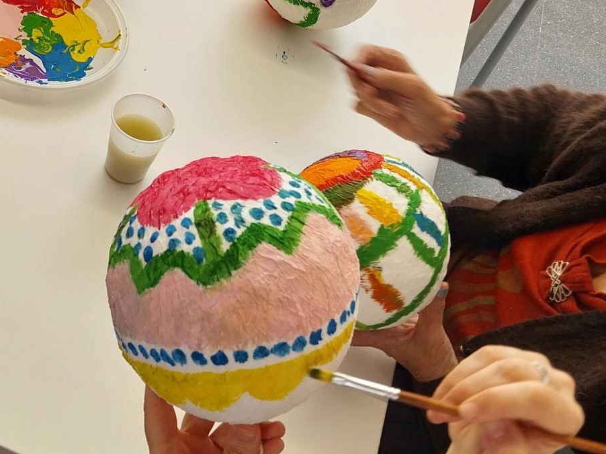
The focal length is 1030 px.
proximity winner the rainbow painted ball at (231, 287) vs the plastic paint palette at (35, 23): the rainbow painted ball
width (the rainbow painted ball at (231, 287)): 15.9 cm
